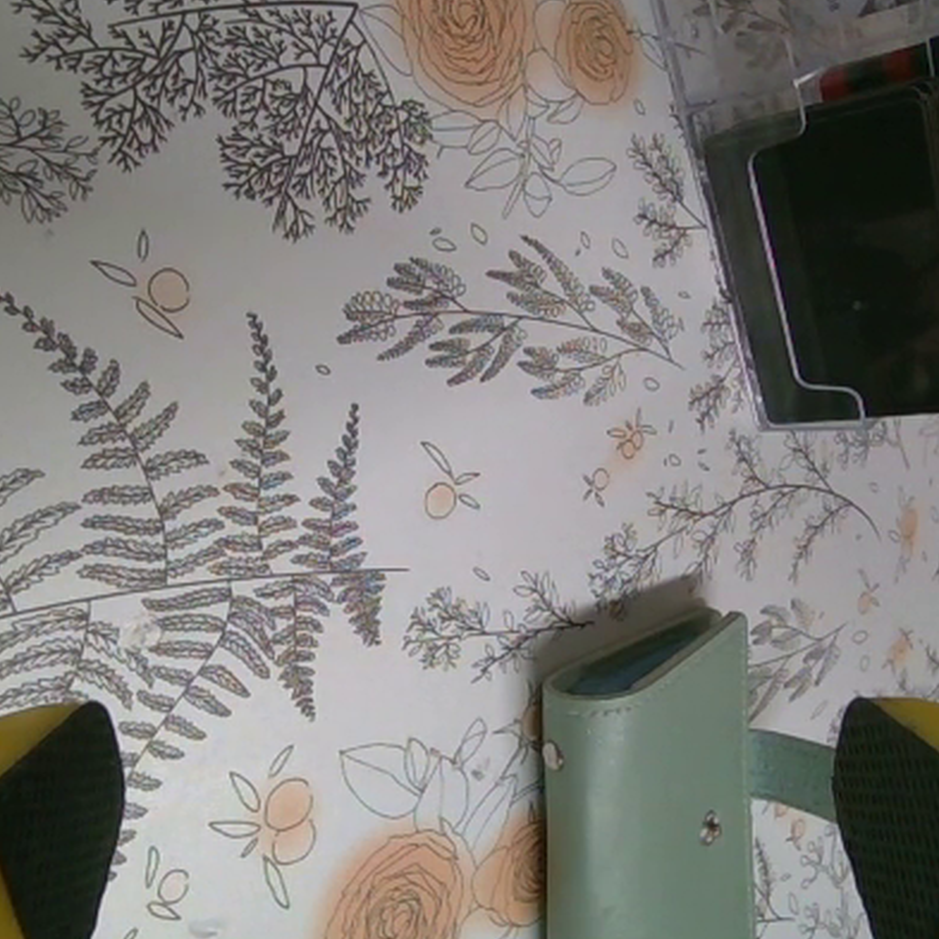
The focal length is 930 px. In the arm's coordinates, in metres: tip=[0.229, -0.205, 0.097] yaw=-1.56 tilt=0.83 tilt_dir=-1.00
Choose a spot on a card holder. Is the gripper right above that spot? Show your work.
Card holder: pixel (648, 808)
Where the gripper would land: (134, 596)
Gap right in the picture ≈ 0.114 m
Gap up in the picture ≈ -0.069 m
Picture right, in the arm's axes = (cos(yaw), sin(yaw)) = (cos(-1.56), sin(-1.56)) = (0.011, -1.000)
Picture up, in the arm's axes = (-sin(yaw), cos(yaw)) = (1.000, 0.011)
Move = gap right × picture right + gap up × picture up = 0.114 × (0.011, -1.000) + (-0.069) × (1.000, 0.011) = (-0.068, -0.115) m
Target = tip + move = (0.229, -0.205) + (-0.068, -0.115) = (0.161, -0.320) m
Length of the move = √((-0.068)² + (-0.115)²) = 0.134 m
Lined up (within 0.02 m)? 0.134 ≥ 0.02, so no
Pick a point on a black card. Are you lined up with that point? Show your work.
Black card: pixel (858, 244)
Where the gripper would land: (134, 596)
Gap right in the picture ≈ 0.177 m
Gap up in the picture ≈ 0.067 m
Picture right, in the arm's axes = (cos(yaw), sin(yaw)) = (cos(-1.56), sin(-1.56)) = (0.011, -1.000)
Picture up, in the arm's axes = (-sin(yaw), cos(yaw)) = (1.000, 0.011)
Move = gap right × picture right + gap up × picture up = 0.177 × (0.011, -1.000) + 0.067 × (1.000, 0.011) = (0.069, -0.176) m
Target = tip + move = (0.229, -0.205) + (0.069, -0.176) = (0.298, -0.381) m
Length of the move = √(0.069² + (-0.176)²) = 0.189 m
Lined up (within 0.02 m)? 0.189 ≥ 0.02, so no
